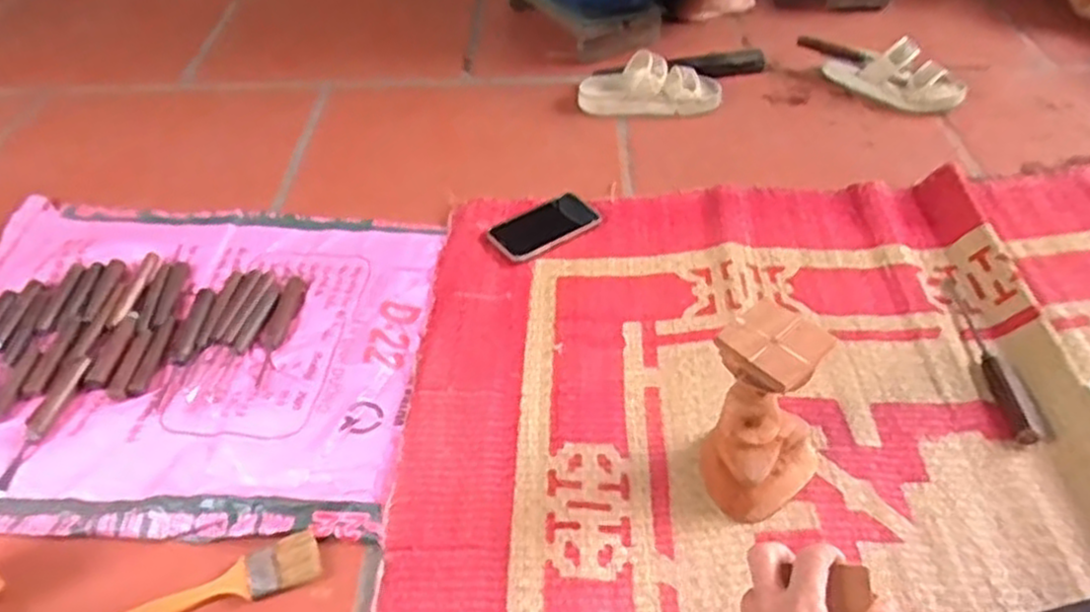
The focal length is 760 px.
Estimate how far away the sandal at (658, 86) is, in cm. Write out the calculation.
Edge pixels: (577, 87), (721, 87)
Actual size: about 22.8 cm
Size in pixels = 721 - 577 = 144 px
Depth = focal length * actual size / size in pixels = 760 * 22.8 / 144 = 120.3 cm
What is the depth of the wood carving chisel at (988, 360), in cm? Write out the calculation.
Edge pixels: (946, 278), (1035, 443)
Actual size: about 20.9 cm
Size in pixels = sqrt((1035 - 946)^2 + (443 - 278)^2) = 187 px
Depth = focal length * actual size / size in pixels = 760 * 20.9 / 187 = 84.9 cm
